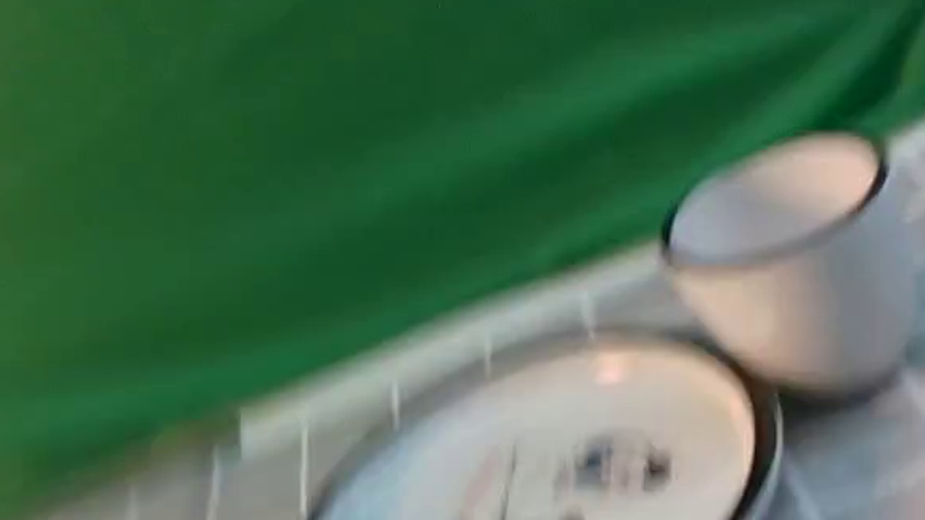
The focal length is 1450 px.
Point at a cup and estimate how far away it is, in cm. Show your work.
Pixel: (786, 235)
Edges: (752, 156), (854, 394)
Apparent size = √((854 - 752)² + (394 - 156)²) = 259 px
Actual size ≈ 9.2 cm
Depth = focal length × actual size / apparent size = 1450 × 9.2 / 259 = 51.5 cm
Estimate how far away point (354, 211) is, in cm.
68.4
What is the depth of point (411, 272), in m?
0.706
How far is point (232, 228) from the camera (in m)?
0.699
